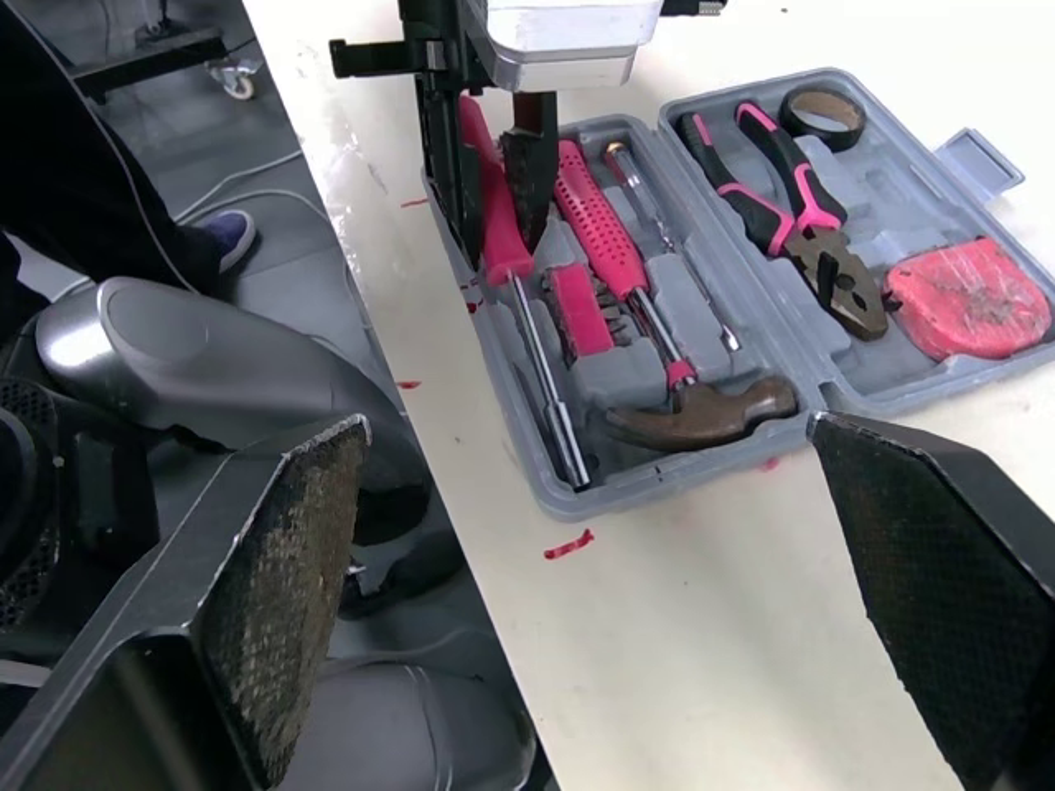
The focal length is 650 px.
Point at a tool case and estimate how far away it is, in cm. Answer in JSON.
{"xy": [914, 198], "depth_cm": 30.9}
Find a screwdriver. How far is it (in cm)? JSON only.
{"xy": [506, 259], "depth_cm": 27.1}
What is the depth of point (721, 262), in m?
0.282
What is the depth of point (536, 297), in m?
0.281
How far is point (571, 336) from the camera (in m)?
0.266
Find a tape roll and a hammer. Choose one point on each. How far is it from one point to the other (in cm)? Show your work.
Tape roll: at (826, 114), depth ≈ 33.4 cm
Hammer: at (709, 419), depth ≈ 24.5 cm
Difference in the image plane ≈ 18.1 cm
Depth difference = 33.4 - 24.5 = 8.9 cm
Total distance = √(difference in the image plane² + depth difference²) = √(18.1² + 8.9²) = 20.2 cm
